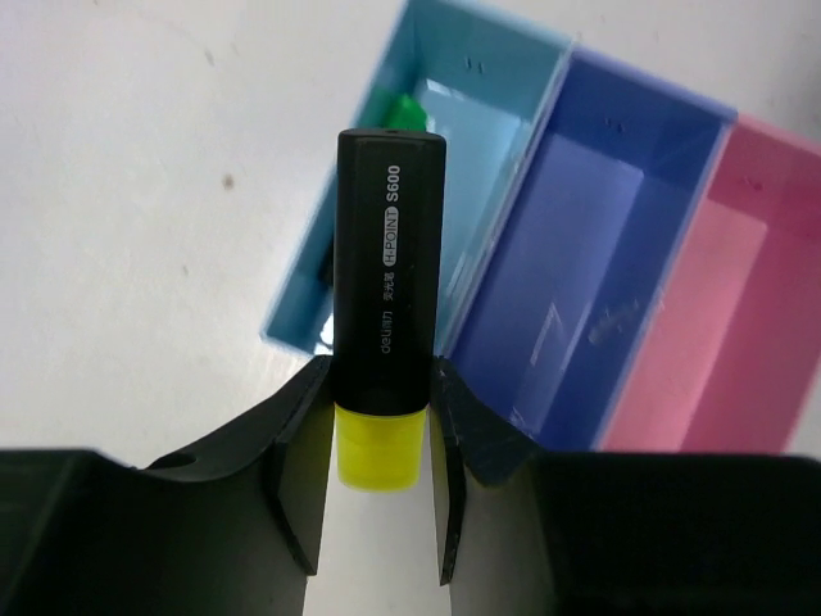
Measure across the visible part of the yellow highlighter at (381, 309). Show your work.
True size ≈ 2.6 cm
Edge pixels: (333, 308), (436, 312)
Size in the image = √((436 − 333)² + (312 − 308)²) = 103 px
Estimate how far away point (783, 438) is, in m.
0.21
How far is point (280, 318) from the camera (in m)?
0.22
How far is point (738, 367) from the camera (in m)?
0.26
